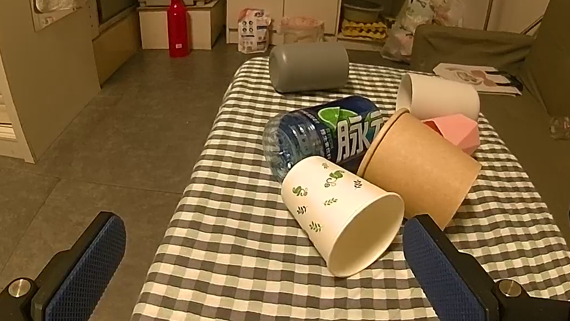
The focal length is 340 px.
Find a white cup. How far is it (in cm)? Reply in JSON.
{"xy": [350, 218], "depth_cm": 20.0}
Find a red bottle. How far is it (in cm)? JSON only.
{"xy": [179, 44], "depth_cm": 192.6}
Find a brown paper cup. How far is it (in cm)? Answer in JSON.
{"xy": [411, 161], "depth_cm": 23.5}
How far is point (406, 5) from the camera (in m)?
1.983
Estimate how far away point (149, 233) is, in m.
0.867
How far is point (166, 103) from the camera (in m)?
1.474
